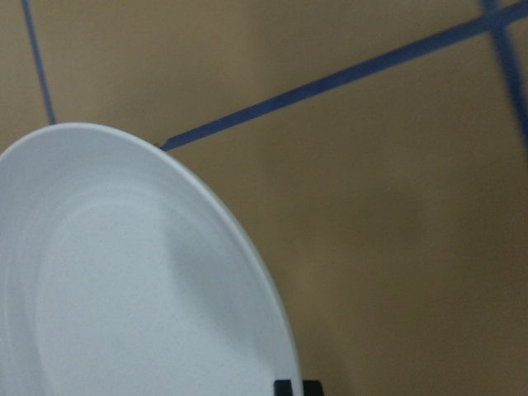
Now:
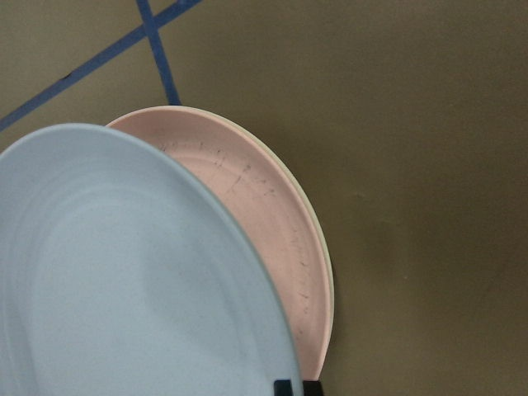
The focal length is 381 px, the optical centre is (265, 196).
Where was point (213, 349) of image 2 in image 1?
out of view
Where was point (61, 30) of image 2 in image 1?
hidden
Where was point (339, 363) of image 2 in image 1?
out of view
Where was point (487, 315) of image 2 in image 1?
out of view
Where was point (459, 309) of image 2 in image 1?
out of view
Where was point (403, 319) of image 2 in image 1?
out of view
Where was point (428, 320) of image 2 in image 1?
out of view
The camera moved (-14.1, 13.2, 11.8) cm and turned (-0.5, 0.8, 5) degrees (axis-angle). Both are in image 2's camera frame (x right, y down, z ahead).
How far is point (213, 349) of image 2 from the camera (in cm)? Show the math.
In image 1: out of view, so can't triangulate
Depth ≈ 17.6 cm
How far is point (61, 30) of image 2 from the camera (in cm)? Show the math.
In image 1: hidden, so can't triangulate
Depth ≈ 31.5 cm
